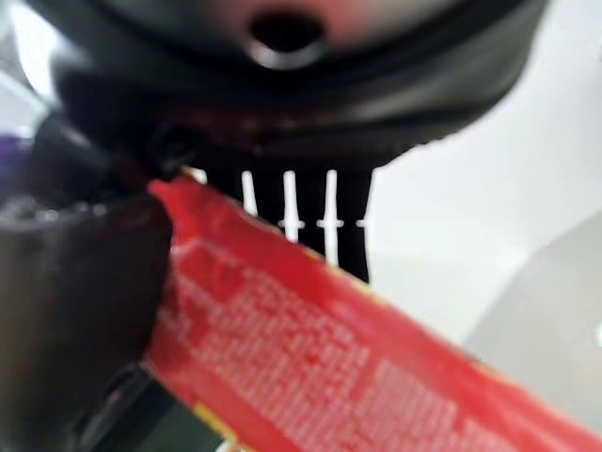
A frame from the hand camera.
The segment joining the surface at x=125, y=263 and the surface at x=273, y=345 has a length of 4.3 cm.
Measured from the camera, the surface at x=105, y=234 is 5.9 cm away.
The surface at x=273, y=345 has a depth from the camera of 7.9 cm.
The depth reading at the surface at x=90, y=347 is 6.4 cm.
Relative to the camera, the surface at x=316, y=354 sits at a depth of 7.8 cm.
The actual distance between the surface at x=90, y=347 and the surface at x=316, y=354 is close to 5.4 cm.
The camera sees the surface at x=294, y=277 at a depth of 8.5 cm.
